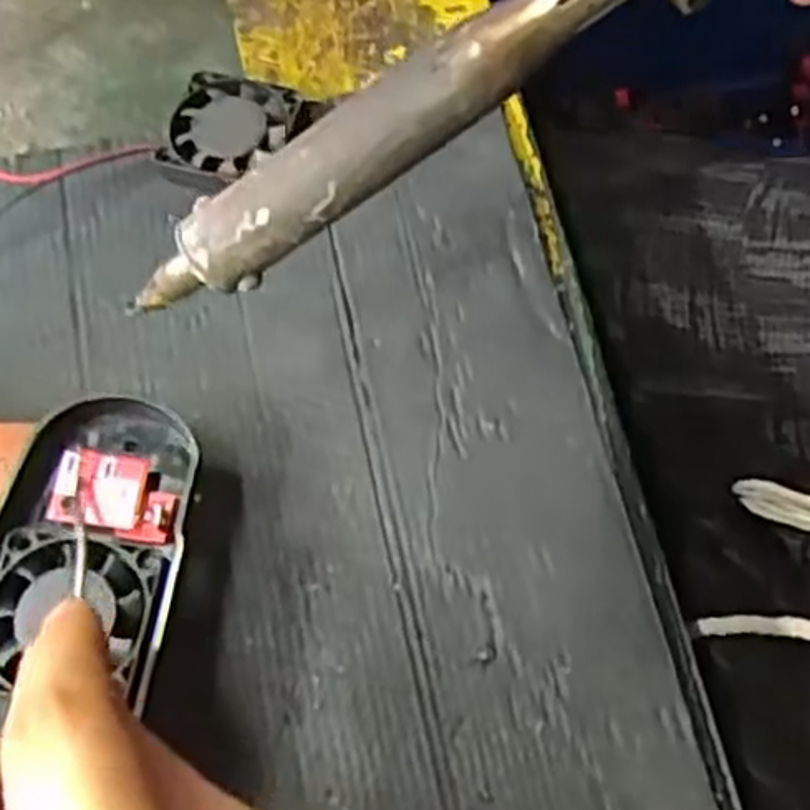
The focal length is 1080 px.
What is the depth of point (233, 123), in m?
0.352
